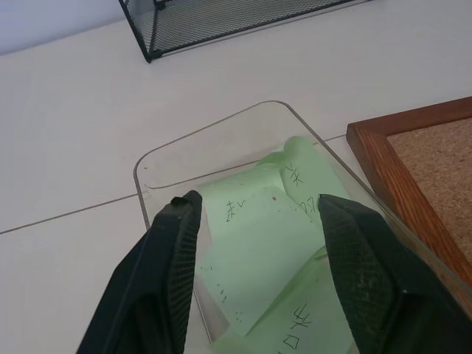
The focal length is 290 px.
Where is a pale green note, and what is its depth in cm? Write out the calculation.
Position in the image: (248, 265)
Endpoints: (215, 301), (298, 207)
Apparent size = sqrt((298 - 215)^2 + (301 - 207)^2) = 125 px
True size ≈ 7.5 cm
Distance = focal length * true size / apparent size = 290 * 7.5 / 125 = 17.4 cm
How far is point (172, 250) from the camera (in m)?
0.068
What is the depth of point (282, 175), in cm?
19.9
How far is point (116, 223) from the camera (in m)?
0.222
